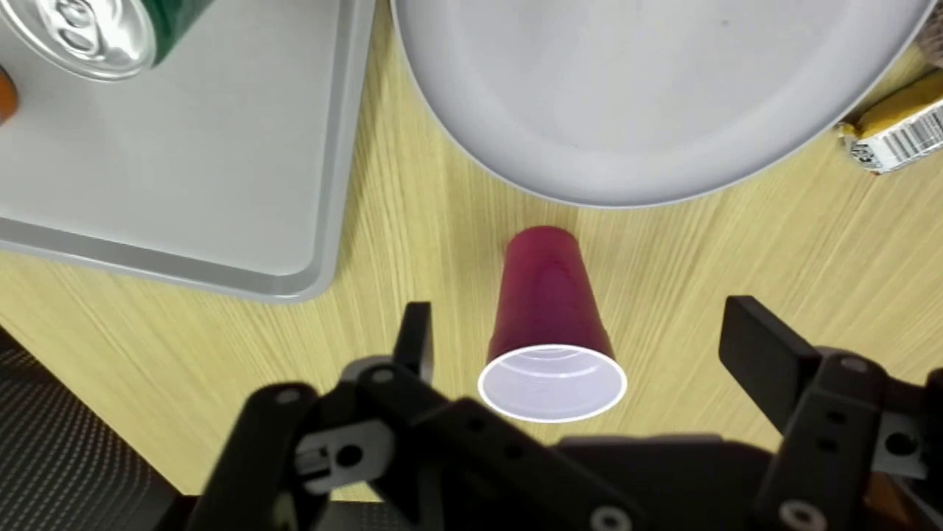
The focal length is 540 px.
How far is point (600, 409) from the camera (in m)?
0.354
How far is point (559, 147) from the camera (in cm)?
34.3
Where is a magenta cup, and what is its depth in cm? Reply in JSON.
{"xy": [548, 296], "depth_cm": 34.5}
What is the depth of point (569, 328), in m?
0.321
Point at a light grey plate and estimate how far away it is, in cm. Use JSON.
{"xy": [626, 119], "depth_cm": 32.8}
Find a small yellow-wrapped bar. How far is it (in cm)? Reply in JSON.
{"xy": [895, 130], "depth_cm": 30.2}
